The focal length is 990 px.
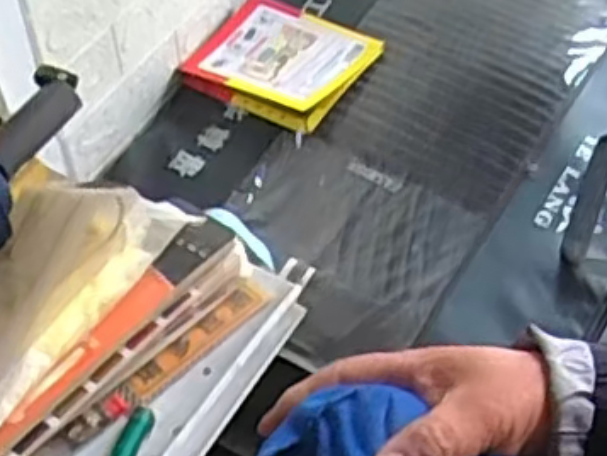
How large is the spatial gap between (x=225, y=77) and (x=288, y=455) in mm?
745

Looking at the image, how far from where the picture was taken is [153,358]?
0.709 meters

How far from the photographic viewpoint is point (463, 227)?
1.032 meters

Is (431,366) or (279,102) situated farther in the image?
(279,102)

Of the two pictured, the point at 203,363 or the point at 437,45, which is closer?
the point at 203,363

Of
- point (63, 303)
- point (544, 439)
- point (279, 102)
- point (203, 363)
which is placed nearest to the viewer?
point (544, 439)

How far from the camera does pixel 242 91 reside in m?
1.134

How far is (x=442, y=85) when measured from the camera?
1106 millimetres

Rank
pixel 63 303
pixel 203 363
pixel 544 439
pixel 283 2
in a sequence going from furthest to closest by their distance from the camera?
1. pixel 283 2
2. pixel 203 363
3. pixel 63 303
4. pixel 544 439

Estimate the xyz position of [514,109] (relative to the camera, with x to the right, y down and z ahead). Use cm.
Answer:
(23.2, -13.0, 107.6)

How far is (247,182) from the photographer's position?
1086mm

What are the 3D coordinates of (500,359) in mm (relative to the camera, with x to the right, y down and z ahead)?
(99, 66, 490)

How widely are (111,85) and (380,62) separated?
0.301m

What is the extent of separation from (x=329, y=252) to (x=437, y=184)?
139mm

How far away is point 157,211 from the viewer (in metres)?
0.714

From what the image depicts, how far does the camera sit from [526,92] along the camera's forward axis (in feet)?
3.555

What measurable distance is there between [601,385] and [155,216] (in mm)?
342

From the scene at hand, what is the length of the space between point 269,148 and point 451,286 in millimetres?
270

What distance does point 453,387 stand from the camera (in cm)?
47.9

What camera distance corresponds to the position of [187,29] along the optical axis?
1.187 meters

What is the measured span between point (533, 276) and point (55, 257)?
1.715 feet

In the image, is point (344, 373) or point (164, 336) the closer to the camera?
point (344, 373)

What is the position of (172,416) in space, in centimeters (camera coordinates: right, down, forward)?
(-8.9, 12.8, 67.8)
